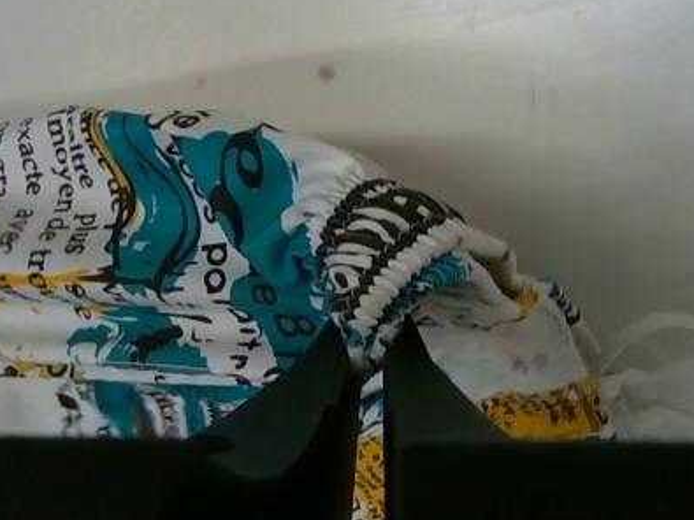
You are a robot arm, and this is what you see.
Where in the image can you see the elastic waistband? Answer "unknown" if you can't see it.
Answer:
x=394, y=255
How distant is the surface at x=554, y=166 from the surface at x=334, y=491?
Answer:
distance from the surface at x=334, y=491 to the surface at x=554, y=166 is roughly 160 mm
depth of the surface at x=633, y=301
Answer:
The camera is separated from the surface at x=633, y=301 by 222 mm.
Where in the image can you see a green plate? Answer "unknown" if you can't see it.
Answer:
unknown
